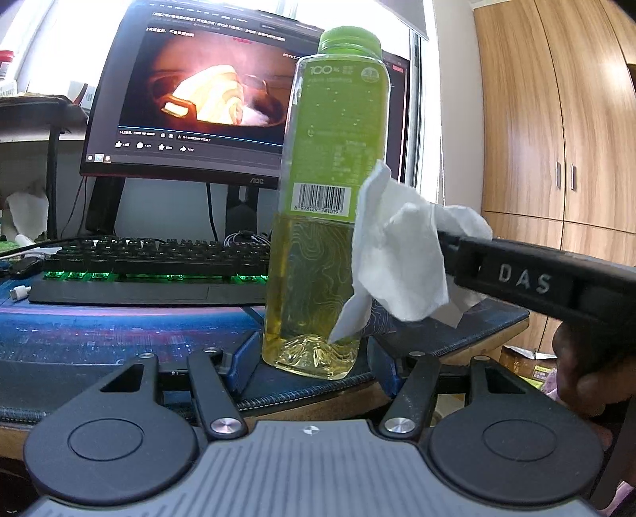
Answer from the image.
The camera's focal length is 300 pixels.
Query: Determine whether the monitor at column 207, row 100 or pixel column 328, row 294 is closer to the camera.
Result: pixel column 328, row 294
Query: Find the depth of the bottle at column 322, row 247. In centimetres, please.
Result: 13.6
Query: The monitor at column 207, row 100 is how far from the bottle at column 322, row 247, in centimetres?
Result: 40.5
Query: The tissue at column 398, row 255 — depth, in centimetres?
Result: 11.2
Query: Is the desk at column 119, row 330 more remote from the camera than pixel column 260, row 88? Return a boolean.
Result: false
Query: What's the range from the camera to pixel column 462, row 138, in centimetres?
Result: 101.6
